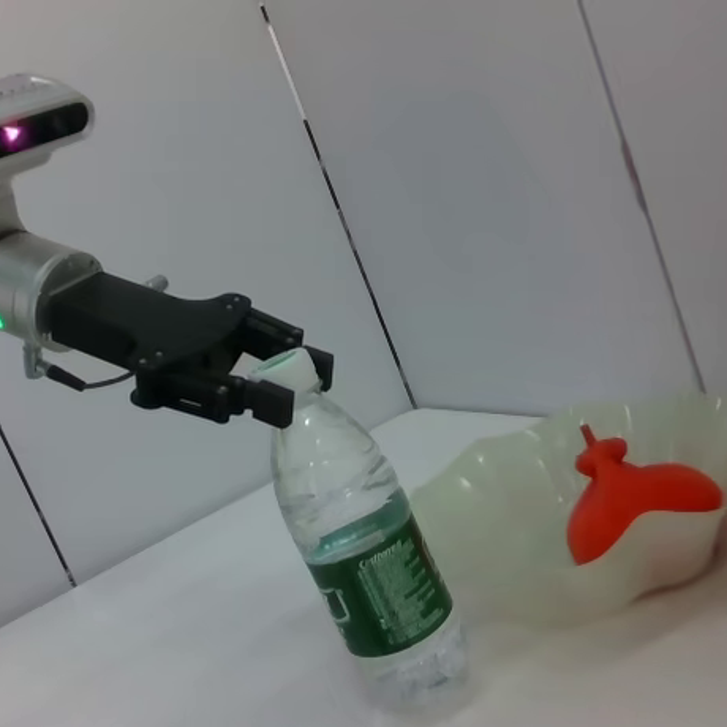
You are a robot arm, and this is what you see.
Which half of the picture (right or left) would you mask so that the part of the fruit plate at pixel [493, 514] stays visible?
left
If the robot kept only the left half of the image, would the part of the fruit plate at pixel [493, 514] still be visible?
no
